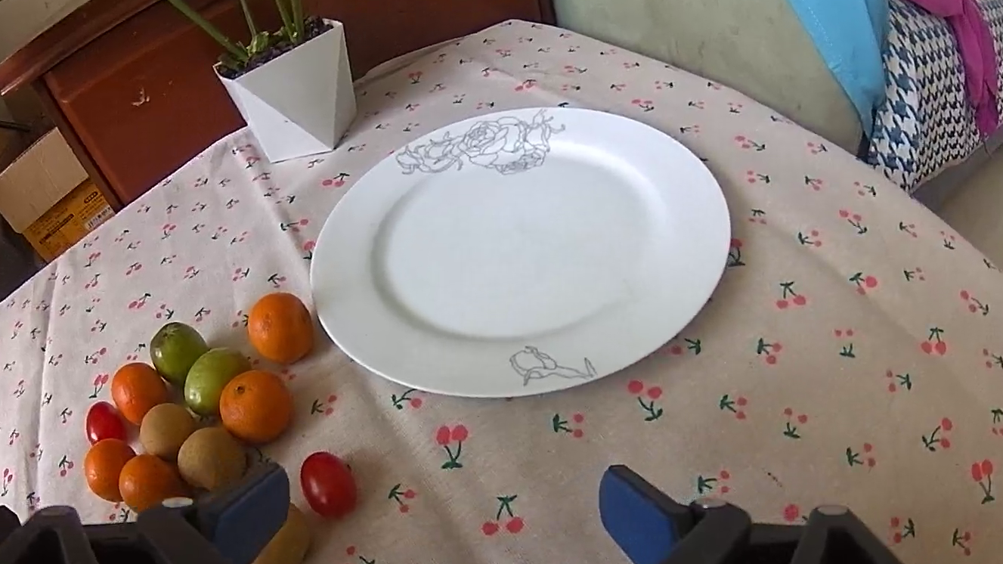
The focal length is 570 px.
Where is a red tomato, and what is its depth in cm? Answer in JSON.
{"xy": [328, 484], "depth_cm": 19.4}
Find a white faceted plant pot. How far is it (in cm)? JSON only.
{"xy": [294, 102], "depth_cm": 34.3}
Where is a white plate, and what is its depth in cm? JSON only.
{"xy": [529, 249], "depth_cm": 25.6}
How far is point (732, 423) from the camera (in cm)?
18.5
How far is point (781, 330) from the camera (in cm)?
20.0
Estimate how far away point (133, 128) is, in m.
0.376
